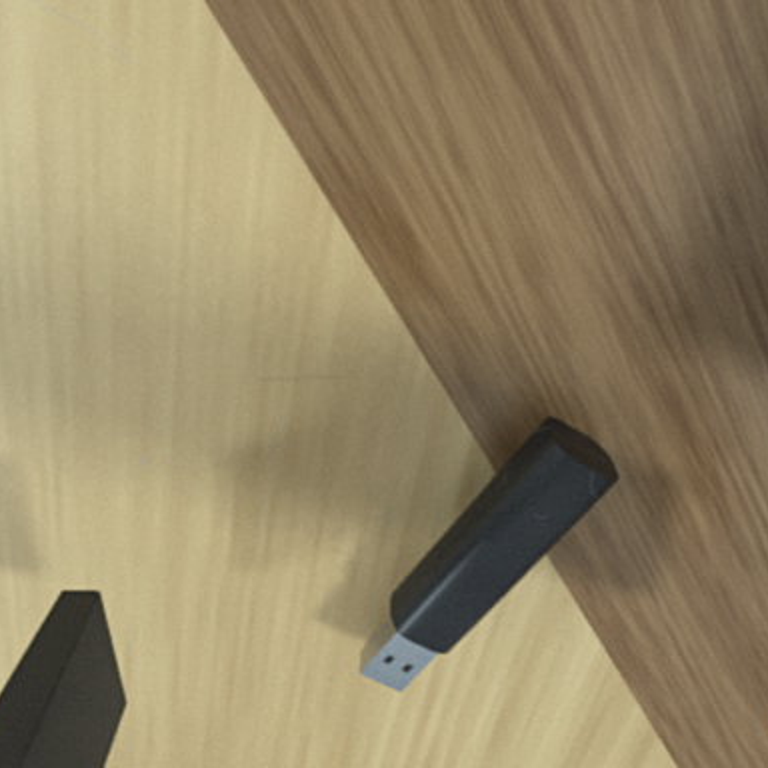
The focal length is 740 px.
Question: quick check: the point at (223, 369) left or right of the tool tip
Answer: left

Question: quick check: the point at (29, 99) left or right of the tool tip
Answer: left

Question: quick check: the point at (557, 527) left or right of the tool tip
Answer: right

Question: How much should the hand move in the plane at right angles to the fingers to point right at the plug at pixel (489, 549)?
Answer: right: 0.5 centimeters / up: 1.2 centimeters

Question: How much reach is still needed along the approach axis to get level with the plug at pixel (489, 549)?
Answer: 0.9 centimeters

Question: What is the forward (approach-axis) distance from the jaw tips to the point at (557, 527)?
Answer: 0.9 centimeters

